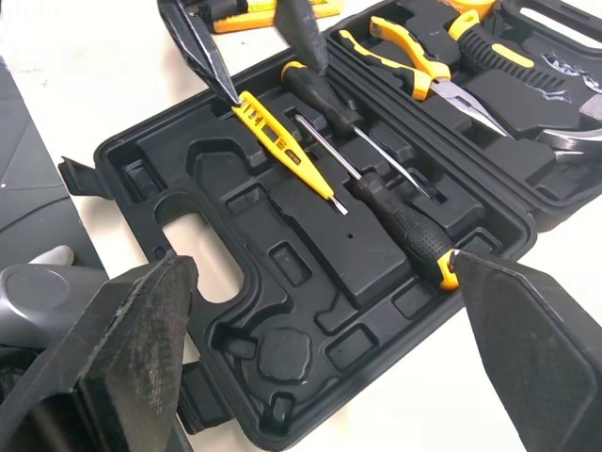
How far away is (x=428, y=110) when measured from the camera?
0.261 metres

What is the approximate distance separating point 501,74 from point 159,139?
0.257 m

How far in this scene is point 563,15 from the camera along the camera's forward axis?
304 millimetres

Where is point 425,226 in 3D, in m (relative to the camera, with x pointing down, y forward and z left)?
(0.000, 0.213, -0.072)

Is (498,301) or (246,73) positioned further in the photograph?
(246,73)

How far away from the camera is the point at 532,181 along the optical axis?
231mm

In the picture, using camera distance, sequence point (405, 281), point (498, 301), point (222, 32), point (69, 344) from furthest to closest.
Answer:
point (222, 32) > point (405, 281) > point (498, 301) > point (69, 344)

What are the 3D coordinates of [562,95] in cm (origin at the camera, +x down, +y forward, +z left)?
(-9.2, 25.7, -18.4)

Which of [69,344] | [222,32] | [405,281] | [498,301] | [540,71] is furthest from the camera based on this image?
[222,32]

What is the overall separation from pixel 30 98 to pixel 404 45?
0.339 m

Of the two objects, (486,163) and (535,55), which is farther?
(535,55)

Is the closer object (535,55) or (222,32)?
(535,55)

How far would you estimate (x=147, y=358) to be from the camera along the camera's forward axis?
66 millimetres

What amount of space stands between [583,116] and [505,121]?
5.3cm

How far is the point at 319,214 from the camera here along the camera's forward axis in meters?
0.230

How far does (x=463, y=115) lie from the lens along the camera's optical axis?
25.8 cm

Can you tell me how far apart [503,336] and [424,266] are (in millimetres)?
134

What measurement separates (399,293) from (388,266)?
0.65 inches

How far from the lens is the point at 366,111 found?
270mm

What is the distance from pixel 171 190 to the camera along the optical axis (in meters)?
0.240

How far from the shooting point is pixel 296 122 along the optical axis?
0.898ft

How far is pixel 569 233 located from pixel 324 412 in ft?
0.623

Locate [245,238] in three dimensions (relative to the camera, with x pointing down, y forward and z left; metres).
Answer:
(0.007, 0.234, 0.035)
